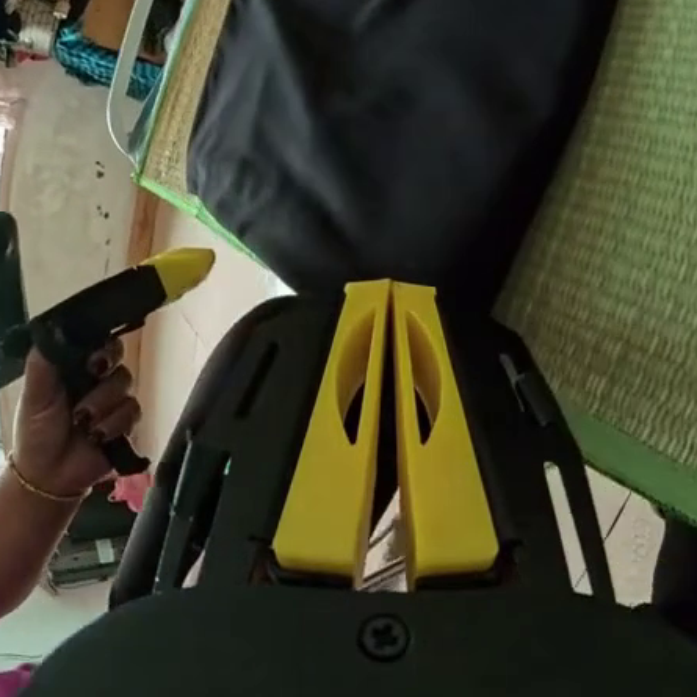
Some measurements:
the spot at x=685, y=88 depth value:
0.150m
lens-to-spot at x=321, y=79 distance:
0.306m
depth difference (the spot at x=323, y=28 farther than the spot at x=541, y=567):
0.250m
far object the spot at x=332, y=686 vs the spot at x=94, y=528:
the spot at x=94, y=528
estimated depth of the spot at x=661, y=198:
0.167m
